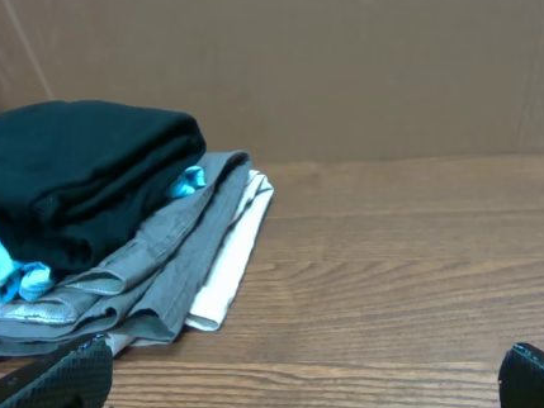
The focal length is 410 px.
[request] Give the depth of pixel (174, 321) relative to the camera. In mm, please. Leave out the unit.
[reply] 313
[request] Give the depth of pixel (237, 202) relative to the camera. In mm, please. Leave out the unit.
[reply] 455
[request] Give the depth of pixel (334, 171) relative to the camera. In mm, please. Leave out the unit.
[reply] 585
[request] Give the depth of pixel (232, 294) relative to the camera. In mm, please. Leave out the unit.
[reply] 368
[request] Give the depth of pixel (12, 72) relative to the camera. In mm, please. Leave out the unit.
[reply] 629
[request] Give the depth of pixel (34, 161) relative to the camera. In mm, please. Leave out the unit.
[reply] 345
